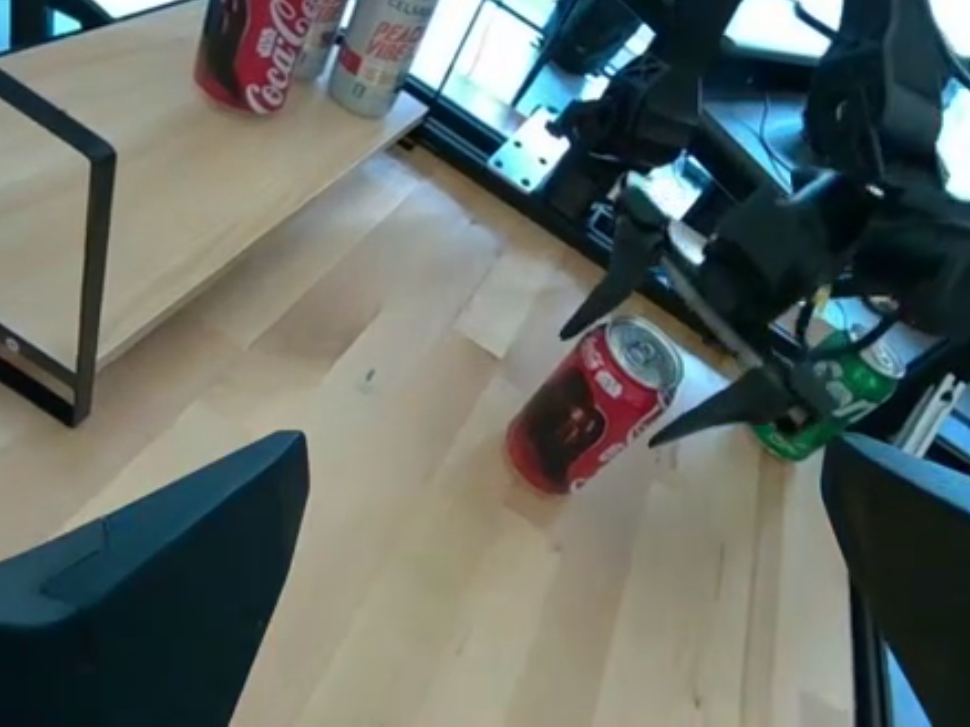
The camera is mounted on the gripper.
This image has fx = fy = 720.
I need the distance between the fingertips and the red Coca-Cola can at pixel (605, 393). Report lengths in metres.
0.304 m.
